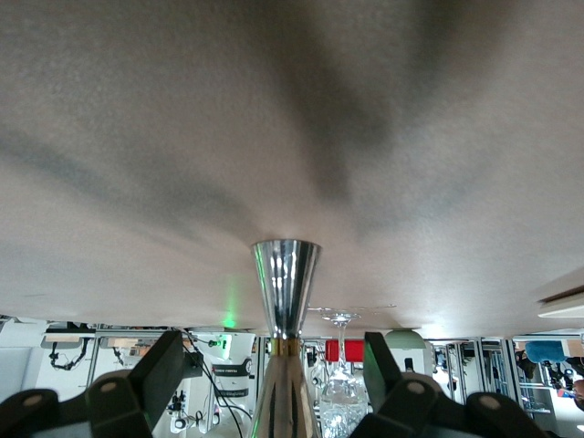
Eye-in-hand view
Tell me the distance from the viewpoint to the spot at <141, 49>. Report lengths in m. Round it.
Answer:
0.06 meters
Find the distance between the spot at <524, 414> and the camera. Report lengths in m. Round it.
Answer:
0.10 meters
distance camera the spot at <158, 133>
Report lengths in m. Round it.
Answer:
0.09 meters
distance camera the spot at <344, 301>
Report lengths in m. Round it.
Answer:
0.42 meters
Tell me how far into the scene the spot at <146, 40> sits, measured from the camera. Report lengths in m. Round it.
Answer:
0.06 meters
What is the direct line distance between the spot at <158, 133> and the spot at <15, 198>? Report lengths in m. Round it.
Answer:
0.08 meters
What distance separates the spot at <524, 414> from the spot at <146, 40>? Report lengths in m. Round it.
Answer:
0.13 meters
